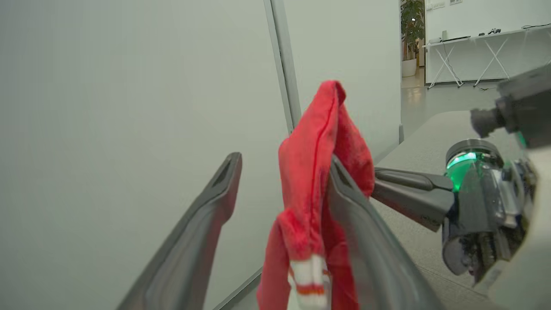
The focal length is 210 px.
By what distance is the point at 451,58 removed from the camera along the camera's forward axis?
10.566ft

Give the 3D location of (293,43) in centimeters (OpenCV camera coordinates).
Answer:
(5.8, -35.5, 70.8)

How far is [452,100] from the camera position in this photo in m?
2.750

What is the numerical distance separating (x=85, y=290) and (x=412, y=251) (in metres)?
0.675

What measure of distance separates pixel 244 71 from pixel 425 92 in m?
3.879

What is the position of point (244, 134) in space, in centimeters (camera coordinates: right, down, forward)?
(-9.6, -4.1, 63.4)

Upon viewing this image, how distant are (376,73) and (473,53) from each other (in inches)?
126.25

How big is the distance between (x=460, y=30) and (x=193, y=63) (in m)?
4.142

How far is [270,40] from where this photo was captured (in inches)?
25.65

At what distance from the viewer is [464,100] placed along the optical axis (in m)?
2.644

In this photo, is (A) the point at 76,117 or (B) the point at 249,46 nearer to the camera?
(A) the point at 76,117

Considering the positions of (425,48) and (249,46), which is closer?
(249,46)

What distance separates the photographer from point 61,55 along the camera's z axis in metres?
0.343

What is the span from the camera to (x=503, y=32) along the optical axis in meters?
2.569

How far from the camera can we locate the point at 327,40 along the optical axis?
820 millimetres

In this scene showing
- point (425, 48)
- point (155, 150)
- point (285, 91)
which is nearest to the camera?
point (155, 150)

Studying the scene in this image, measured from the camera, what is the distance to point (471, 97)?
2690 mm
